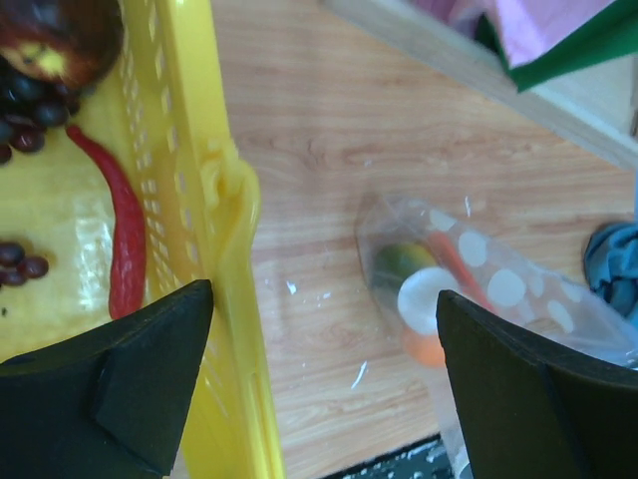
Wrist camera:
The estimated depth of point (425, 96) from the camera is 45.4 centimeters.
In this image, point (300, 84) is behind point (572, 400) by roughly 32.4 centimeters.
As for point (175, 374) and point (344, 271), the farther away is point (344, 271).
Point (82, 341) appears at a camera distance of 8.7 centimeters.
